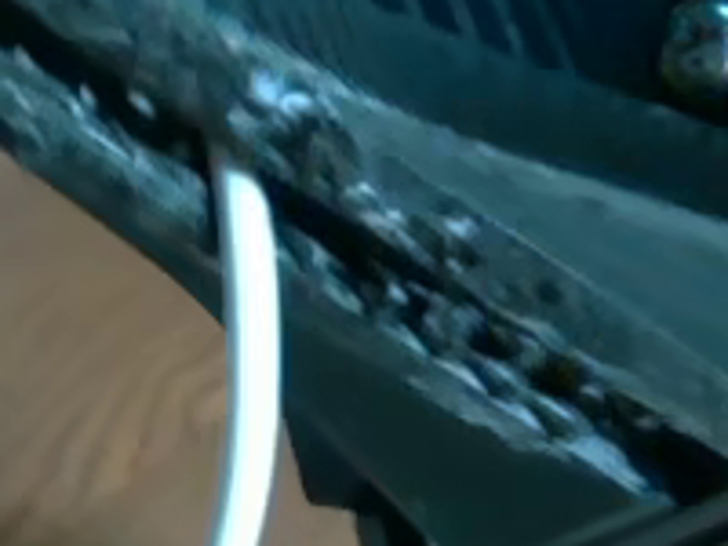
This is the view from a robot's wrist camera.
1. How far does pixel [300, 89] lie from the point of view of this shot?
around 0.07 m
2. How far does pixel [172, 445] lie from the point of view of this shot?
around 0.72 m
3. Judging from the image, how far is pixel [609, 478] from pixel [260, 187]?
around 0.04 m
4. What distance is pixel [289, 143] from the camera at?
around 0.07 m
